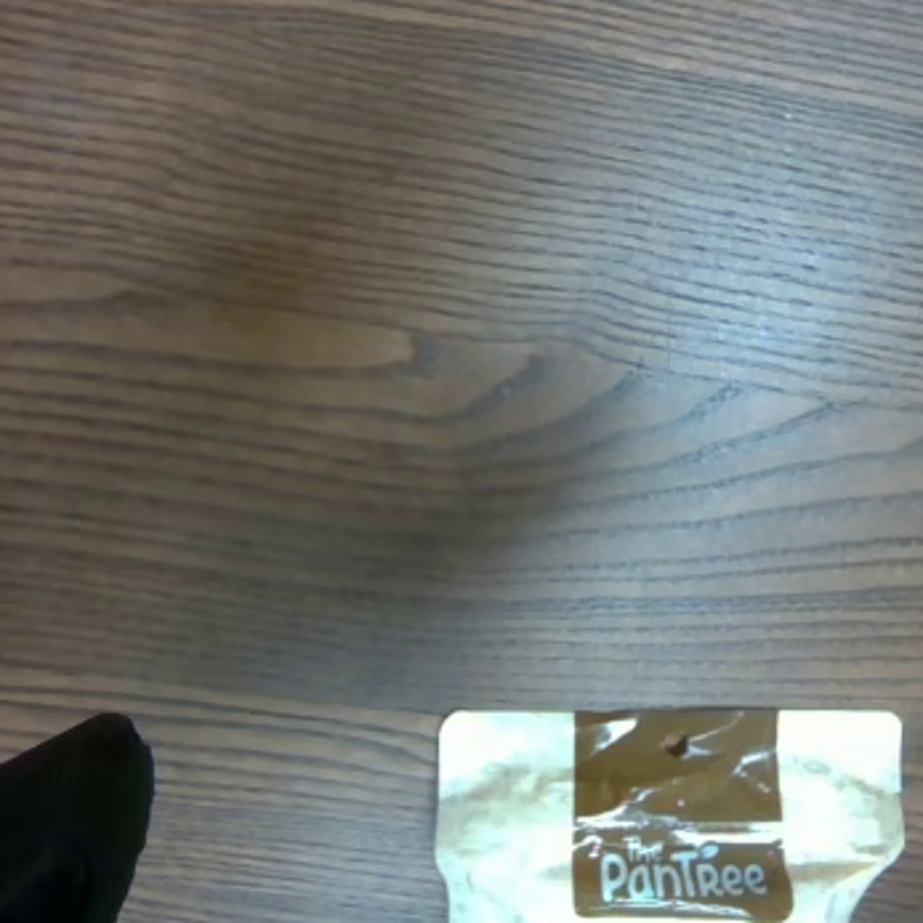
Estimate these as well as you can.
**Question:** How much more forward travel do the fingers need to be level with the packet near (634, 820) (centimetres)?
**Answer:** Approximately 12.9 centimetres

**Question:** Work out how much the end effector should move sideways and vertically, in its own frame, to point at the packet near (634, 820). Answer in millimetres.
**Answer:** 14 millimetres right, 156 millimetres down

